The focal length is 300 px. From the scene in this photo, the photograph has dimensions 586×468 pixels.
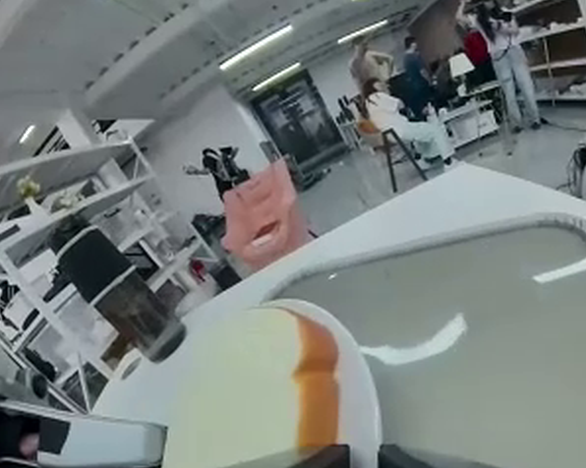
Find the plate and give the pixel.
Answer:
[360,425]

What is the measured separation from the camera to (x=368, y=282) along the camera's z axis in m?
0.286

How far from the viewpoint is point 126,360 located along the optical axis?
57.3 centimetres

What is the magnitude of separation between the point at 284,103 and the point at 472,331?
5.980 meters

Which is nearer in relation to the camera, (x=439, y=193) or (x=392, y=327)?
(x=392, y=327)

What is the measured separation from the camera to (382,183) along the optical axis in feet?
11.124

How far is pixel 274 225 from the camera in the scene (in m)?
2.354

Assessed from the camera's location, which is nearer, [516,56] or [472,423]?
[472,423]

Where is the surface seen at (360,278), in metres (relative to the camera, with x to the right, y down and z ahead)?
(0.069, 0.045, 0.302)

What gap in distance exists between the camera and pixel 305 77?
5434 mm

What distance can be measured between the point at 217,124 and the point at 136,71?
2.199 m

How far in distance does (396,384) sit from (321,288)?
7.01 inches

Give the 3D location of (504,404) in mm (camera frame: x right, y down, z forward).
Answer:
(104, 84, 108)

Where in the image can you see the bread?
[221,394]

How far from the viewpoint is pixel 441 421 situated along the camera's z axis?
12.2 centimetres

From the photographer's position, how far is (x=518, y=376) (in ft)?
0.376

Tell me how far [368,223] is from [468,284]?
247mm

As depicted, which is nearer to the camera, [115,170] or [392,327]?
[392,327]

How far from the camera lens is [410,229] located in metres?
0.347
